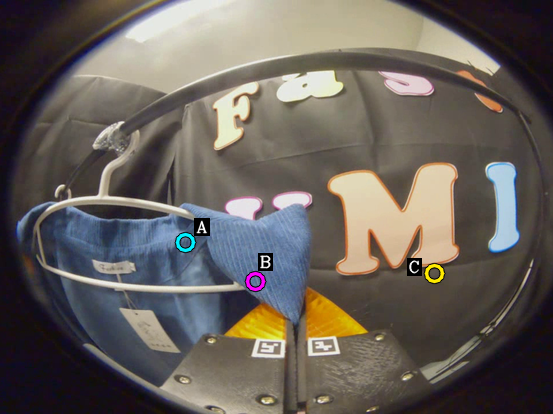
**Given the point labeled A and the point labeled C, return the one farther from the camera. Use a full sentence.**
Checking the point labeled A against the point labeled C, the farther from the camera turns out to be the point labeled C.

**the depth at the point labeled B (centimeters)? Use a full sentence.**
The depth of the point labeled B is 10.8 centimetres.

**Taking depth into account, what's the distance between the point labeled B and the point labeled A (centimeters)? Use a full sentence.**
The point labeled B and the point labeled A sit about 8.2 centimetres from each other.

